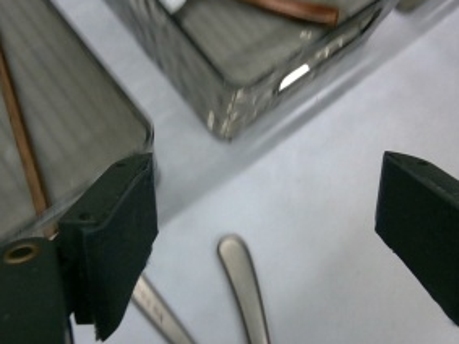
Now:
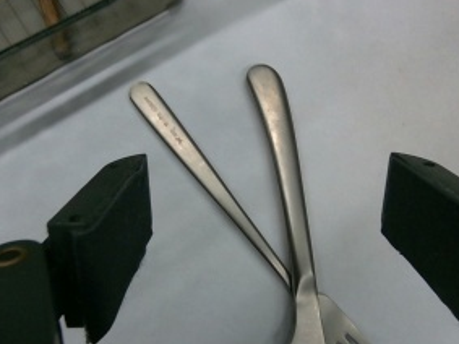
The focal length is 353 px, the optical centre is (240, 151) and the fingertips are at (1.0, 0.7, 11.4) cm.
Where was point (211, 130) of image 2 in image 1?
[188, 302]
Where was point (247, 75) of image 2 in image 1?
[217, 246]
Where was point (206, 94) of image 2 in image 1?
[183, 266]
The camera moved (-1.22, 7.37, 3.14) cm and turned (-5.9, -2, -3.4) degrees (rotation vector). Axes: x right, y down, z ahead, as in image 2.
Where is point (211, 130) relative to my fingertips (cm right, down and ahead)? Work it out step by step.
Same point in image 1: (188, 302)
Lens distortion: small
With the camera's turn undone = (188, 302) rotated by (5.9, 2, 3.4) degrees = (195, 257)
Disparity in y = 257 - 130 = 127 px
Pixels from centre = 257 - 151 = 106 px
Depth = (focal length * move down - pixels from centre * move ahead) / disparity = (353 * 7.37 - 106 * 3.14) / 127 = (2601.61 - 332.84) / 127 = 2268.77 / 127 = 17.9 cm
Right of the camera = (x - centre x) * depth / focal length = (211 - 240) * 17.9 / 353 = -1.5 cm
Down from the camera = (y - centre y) * depth / focal length = (130 - 151) * 17.9 / 353 = -1.1 cm
From the fingertips = (right, down, depth) - fingertips = (-1.5, -1.1, 17.9) - (1.0, 0.7, 11.4) = (-2.5, -1.8, 6.5) cm
Between the fingers? no
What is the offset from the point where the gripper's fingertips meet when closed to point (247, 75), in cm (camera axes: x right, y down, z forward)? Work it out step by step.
Same point in image 1: (217, 246)
Lens distortion: small
With the camera's turn undone = (217, 246) rotated by (5.9, 2, 3.4) degrees = (225, 207)
Disparity in y = 207 - 75 = 132 px
Pixels from centre = 207 - 151 = 56 px
Depth = (focal length * move down - pixels from centre * move ahead) / disparity = (353 * 7.37 - 56 * 3.14) / 132 = (2601.61 - 175.84) / 132 = 2425.77 / 132 = 18.4 cm
Right of the camera = (x - centre x) * depth / focal length = (247 - 240) * 18.4 / 353 = 0.4 cm
Down from the camera = (y - centre y) * depth / focal length = (75 - 151) * 18.4 / 353 = -4.0 cm
From the fingertips = (right, down, depth) - fingertips = (0.4, -4.0, 18.4) - (1.0, 0.7, 11.4) = (-0.6, -4.7, 7.0) cm
Between the fingers? no
